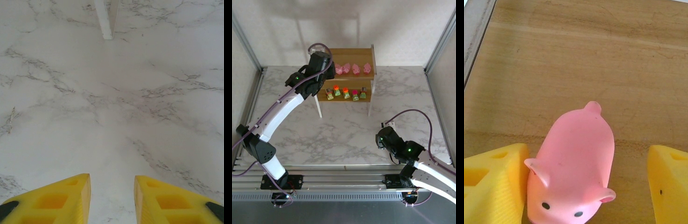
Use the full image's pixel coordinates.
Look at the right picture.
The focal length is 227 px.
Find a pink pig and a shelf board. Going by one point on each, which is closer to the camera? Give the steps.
Pink pig: at (573, 162), depth ≈ 7.9 cm
Shelf board: at (622, 58), depth ≈ 14.4 cm
Comparison: 7.9 < 14.4
Closer to the camera: pink pig
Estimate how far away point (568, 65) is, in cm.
13.4
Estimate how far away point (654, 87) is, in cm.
13.6
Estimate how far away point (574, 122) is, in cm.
9.1
